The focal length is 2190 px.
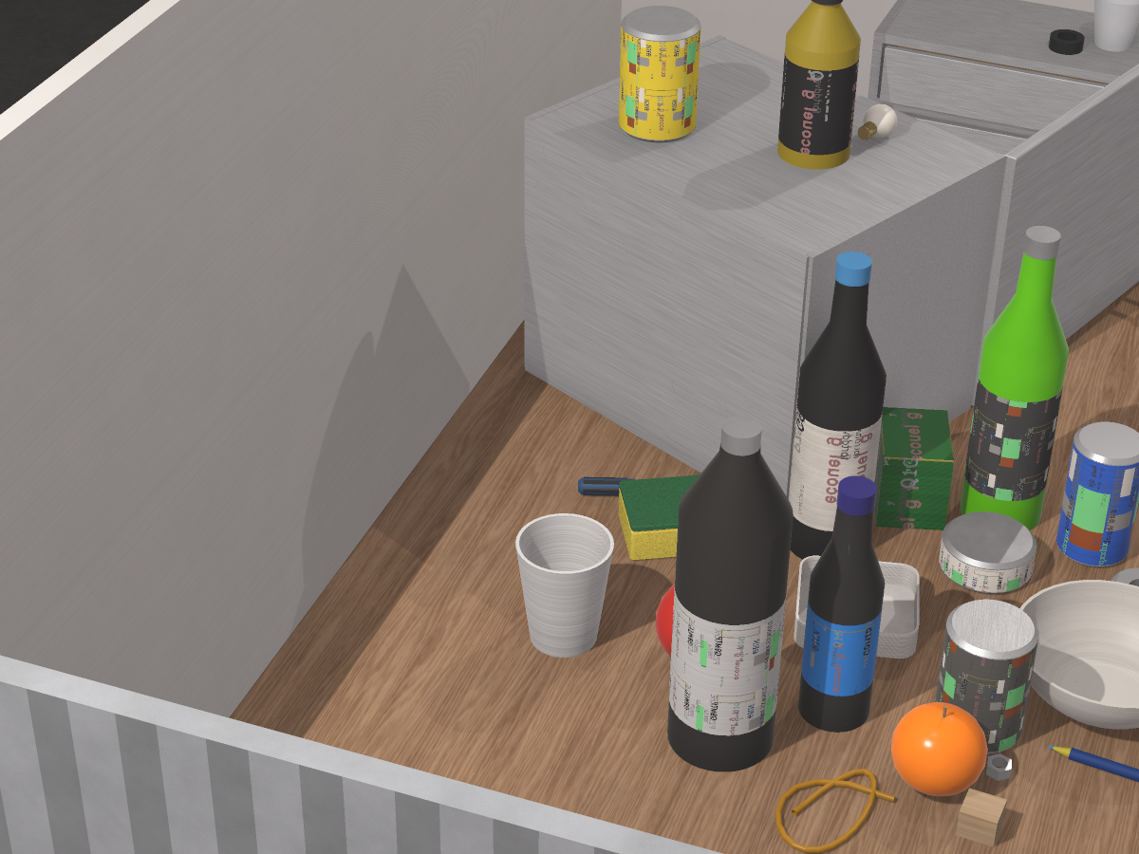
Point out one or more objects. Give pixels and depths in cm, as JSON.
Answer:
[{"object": "bottle", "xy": [1018, 394], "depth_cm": 195.7}, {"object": "bulb", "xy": [878, 122], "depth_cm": 206.1}]

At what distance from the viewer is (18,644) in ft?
5.177

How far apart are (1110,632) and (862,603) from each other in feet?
0.944

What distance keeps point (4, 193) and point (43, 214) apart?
0.176ft

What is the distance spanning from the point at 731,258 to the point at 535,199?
259 mm

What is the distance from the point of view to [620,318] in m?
2.119

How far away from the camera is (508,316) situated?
8.093 feet

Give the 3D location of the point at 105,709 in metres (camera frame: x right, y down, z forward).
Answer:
(-0.266, 0.162, 1.256)

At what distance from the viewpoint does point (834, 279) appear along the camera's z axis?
193.5 centimetres

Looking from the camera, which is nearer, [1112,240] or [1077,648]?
[1077,648]

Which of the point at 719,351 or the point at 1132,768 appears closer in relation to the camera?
the point at 1132,768

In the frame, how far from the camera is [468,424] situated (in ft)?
7.168

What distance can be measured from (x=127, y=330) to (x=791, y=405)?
64.0cm

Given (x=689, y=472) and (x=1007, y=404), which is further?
(x=689, y=472)

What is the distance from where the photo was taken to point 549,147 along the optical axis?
2.094m

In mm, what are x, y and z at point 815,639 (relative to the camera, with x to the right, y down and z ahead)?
(200, 172, 1779)

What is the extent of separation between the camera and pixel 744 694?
1735 mm

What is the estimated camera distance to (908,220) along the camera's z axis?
6.501 ft
